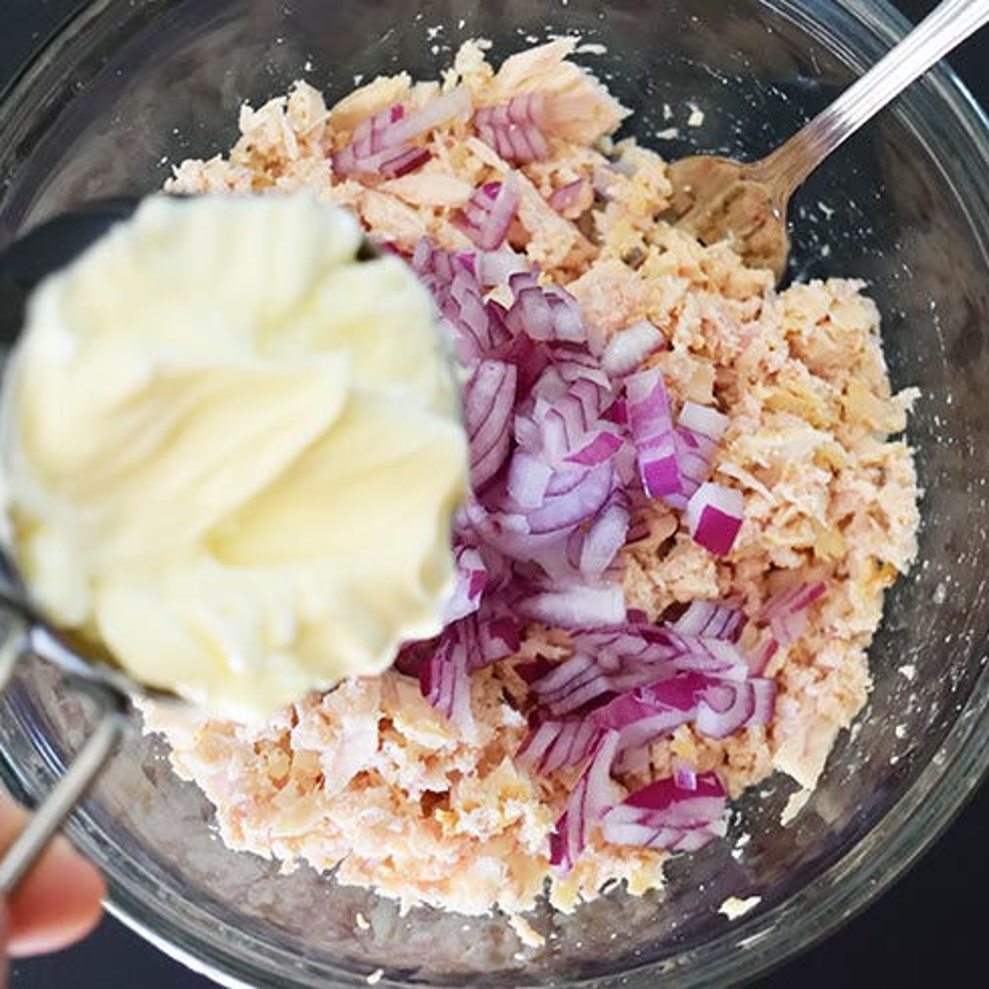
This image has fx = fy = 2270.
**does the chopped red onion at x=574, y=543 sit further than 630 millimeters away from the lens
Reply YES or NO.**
NO

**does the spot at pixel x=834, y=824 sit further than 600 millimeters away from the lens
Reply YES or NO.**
NO

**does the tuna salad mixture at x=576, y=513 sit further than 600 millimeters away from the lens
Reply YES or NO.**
NO

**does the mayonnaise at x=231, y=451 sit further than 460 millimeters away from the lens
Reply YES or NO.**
NO

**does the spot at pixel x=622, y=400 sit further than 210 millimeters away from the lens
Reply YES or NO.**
YES

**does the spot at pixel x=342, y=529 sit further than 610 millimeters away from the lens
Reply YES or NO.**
NO

